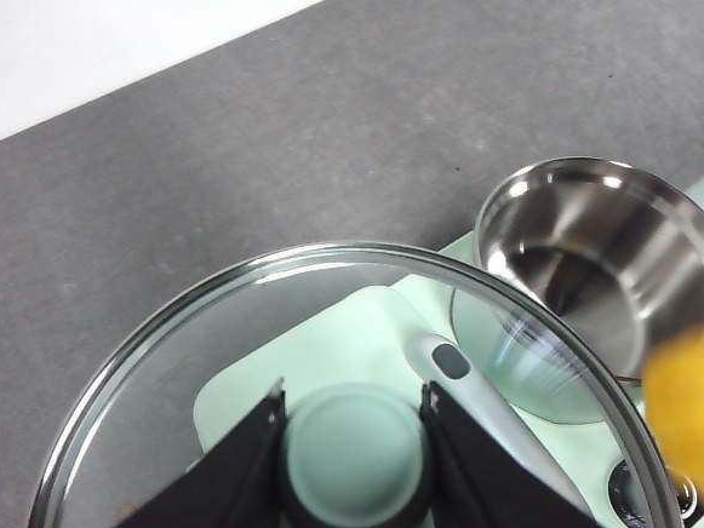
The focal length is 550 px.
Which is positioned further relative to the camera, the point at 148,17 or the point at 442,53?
the point at 442,53

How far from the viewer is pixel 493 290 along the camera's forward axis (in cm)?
16.7

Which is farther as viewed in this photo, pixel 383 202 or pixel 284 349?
pixel 383 202

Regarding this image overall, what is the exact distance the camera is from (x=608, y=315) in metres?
0.40

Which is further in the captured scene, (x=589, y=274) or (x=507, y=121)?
(x=507, y=121)

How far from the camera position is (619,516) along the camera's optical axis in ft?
1.10

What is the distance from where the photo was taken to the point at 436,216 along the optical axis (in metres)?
0.52

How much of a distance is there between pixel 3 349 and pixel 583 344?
0.45 meters

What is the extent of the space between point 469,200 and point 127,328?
327 millimetres

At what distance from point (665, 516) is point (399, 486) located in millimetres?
81

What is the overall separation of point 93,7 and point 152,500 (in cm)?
54.6

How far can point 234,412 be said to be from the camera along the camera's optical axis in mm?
339

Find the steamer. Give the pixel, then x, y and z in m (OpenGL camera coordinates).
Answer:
(600, 265), at (0.181, -0.001, -0.402)

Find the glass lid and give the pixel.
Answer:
[262,345]

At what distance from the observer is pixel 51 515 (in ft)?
0.43

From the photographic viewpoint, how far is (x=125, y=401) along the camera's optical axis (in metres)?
0.15

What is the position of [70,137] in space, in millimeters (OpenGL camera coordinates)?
(-282, 127, -558)

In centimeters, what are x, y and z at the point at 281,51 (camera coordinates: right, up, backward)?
(-7.9, 24.0, -62.7)

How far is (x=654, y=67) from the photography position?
62.4cm
